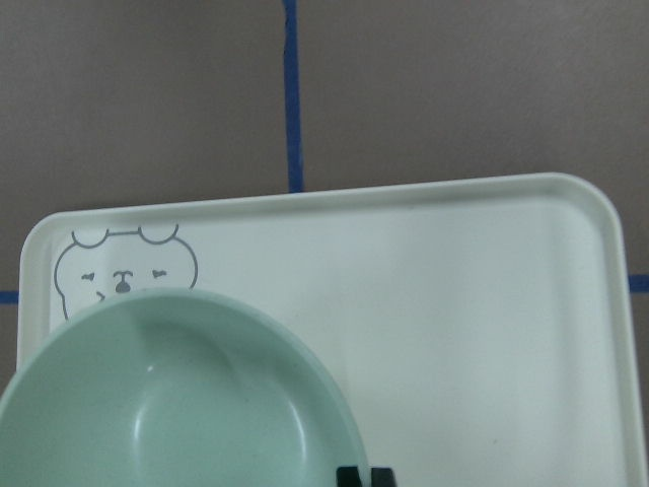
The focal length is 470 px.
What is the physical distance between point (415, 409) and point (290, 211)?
13.9 cm

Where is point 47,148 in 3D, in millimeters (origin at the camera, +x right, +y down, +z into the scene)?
(-208, -70, 349)

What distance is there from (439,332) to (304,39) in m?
0.20

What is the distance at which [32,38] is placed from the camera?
36.4 centimetres

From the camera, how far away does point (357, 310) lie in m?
0.28

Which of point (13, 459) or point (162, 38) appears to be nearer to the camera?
point (13, 459)

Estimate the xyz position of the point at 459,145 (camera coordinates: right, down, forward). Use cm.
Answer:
(7.9, -5.7, 27.7)

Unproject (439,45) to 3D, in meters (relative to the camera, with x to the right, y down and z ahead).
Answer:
(0.069, -0.120, 0.286)

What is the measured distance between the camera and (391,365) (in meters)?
0.27

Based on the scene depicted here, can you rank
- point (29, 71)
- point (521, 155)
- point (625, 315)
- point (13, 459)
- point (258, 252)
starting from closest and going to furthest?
1. point (13, 459)
2. point (625, 315)
3. point (521, 155)
4. point (258, 252)
5. point (29, 71)

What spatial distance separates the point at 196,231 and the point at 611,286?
0.25 m

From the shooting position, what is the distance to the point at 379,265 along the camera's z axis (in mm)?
280

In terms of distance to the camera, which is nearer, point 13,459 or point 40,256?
point 13,459

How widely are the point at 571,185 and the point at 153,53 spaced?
28.8cm

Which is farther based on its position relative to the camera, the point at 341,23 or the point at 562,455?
the point at 341,23

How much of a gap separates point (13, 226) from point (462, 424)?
34.1cm

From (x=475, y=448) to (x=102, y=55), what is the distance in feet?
1.19

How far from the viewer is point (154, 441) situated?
21.6 centimetres

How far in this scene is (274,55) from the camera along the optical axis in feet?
1.02

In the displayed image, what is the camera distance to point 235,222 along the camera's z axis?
1.002 ft

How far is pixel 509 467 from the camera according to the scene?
9.93 inches

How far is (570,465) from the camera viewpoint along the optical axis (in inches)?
9.67

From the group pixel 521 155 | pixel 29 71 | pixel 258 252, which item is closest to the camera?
pixel 521 155
